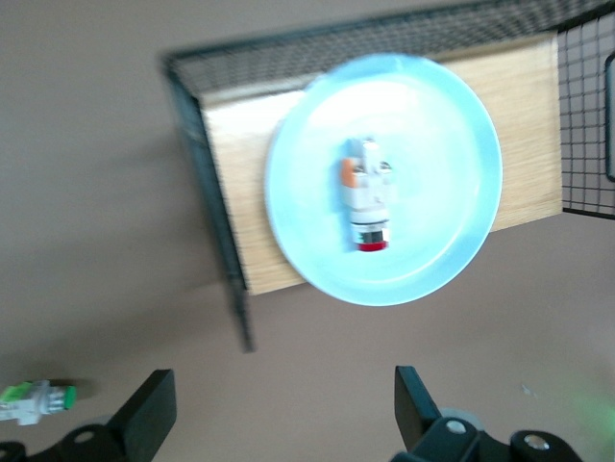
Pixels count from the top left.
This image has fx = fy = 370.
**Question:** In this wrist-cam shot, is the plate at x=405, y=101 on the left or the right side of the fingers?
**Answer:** Right, that's it.

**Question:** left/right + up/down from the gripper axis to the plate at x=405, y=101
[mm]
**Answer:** It's 81 millimeters to the right and 152 millimeters up.

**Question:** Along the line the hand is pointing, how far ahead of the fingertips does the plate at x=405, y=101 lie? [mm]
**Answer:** 129 millimeters from the fingertips.

